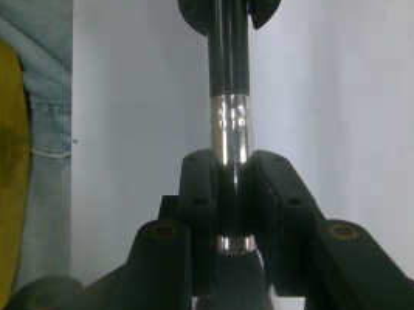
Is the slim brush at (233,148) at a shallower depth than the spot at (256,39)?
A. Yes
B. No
A.
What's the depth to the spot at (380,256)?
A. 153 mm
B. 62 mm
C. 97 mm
B.
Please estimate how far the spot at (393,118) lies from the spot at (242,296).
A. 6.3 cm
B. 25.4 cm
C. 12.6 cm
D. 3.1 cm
C.
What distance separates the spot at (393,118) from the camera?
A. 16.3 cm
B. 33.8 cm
A.
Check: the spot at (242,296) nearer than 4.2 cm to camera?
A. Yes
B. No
B.
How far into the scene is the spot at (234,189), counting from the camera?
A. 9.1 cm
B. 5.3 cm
A.
